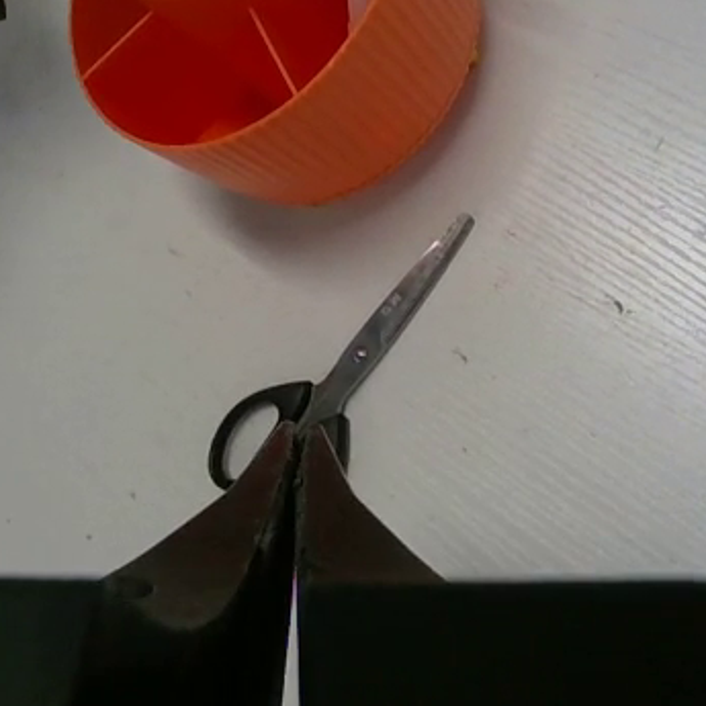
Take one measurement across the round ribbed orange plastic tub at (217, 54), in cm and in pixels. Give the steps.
Real span ≈ 15.9 cm
Opposite edges: (72, 26), (479, 26)
Span in the image = 479 - 72 = 407 px
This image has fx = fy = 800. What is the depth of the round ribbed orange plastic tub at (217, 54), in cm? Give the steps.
Depth = focal length × real span / span in the image = 800 × 15.9 / 407 = 31.3 cm
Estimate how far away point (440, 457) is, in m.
0.314
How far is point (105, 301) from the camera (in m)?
0.417
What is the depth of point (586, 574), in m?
0.282
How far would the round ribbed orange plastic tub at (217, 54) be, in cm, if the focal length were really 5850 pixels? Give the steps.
Depth = focal length × real span / span in the image = 5850 × 15.9 / 407 = 228.5 cm
